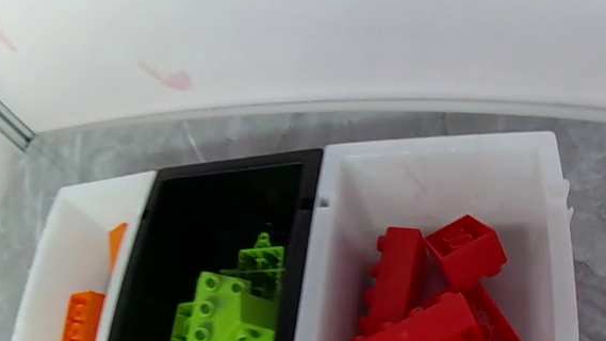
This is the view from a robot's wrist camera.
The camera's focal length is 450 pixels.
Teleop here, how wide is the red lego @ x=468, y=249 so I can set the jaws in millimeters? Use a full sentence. The red lego @ x=468, y=249 measures 33mm across.
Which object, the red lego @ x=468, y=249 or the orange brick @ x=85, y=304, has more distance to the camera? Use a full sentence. For the red lego @ x=468, y=249 versus the orange brick @ x=85, y=304, the deeper object is the orange brick.
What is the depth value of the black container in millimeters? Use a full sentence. The depth of the black container is 287mm.
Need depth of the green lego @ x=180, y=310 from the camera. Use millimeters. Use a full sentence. The z-distance from the camera to the green lego @ x=180, y=310 is 271mm.
